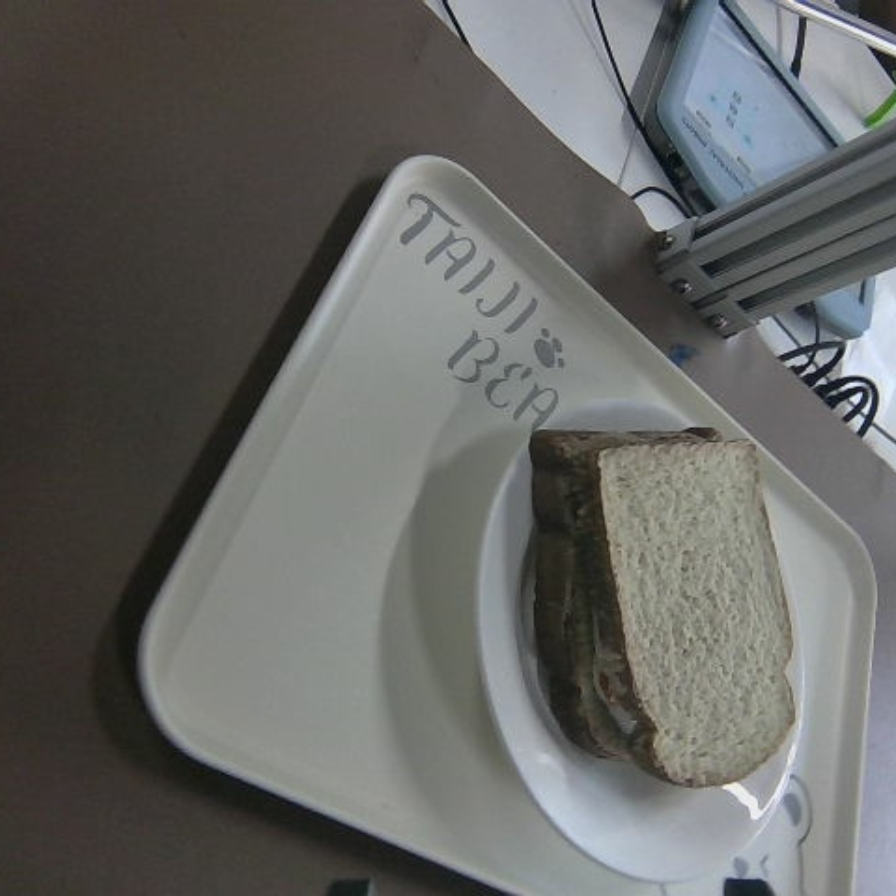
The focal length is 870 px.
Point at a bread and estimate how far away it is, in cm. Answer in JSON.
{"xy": [695, 618], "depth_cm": 34.5}
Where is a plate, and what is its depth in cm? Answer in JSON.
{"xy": [637, 820], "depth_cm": 36.8}
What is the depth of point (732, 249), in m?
0.454
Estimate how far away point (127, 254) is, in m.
0.294
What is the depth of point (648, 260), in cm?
47.8
